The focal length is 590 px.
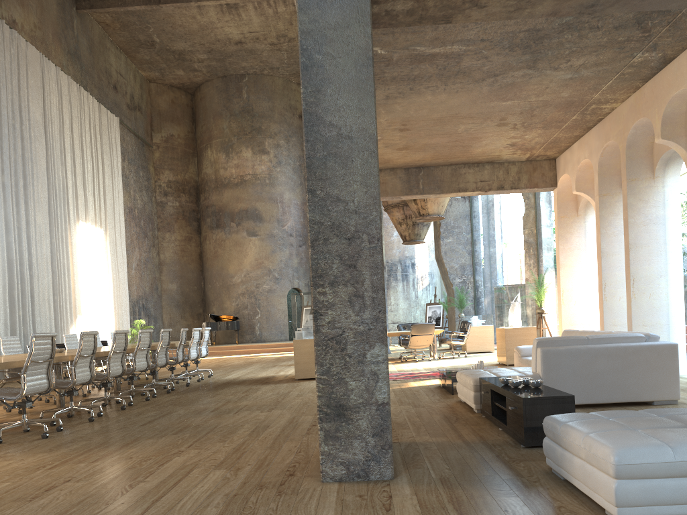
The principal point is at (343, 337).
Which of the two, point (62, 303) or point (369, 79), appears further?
point (62, 303)

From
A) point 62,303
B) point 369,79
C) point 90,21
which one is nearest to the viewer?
point 369,79

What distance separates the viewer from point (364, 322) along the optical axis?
3.57 m

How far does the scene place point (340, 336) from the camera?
3.57m

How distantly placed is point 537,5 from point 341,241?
2529 mm

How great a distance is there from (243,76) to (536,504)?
988 inches

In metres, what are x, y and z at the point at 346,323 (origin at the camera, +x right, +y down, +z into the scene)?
(0.02, -0.08, 3.57)

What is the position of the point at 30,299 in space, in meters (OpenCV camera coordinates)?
(-7.88, -0.95, 14.85)

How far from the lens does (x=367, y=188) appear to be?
355cm

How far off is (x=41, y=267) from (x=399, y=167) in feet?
32.9

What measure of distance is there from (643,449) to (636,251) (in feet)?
21.5

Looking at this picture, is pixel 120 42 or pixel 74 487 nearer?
pixel 74 487

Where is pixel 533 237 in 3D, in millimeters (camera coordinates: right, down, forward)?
(4923, -2603, 15316)

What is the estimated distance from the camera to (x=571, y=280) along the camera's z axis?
1117 cm

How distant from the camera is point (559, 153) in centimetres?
1072

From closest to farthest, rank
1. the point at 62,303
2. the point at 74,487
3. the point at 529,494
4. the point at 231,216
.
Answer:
the point at 529,494, the point at 74,487, the point at 62,303, the point at 231,216

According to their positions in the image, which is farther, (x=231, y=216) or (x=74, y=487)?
(x=231, y=216)

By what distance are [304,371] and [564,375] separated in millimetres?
5381

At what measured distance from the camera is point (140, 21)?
20037 mm

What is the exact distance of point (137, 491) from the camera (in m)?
3.62

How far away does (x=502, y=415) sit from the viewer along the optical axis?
528cm

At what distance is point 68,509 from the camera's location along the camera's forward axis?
10.8ft

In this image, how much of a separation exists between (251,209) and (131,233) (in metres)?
5.03
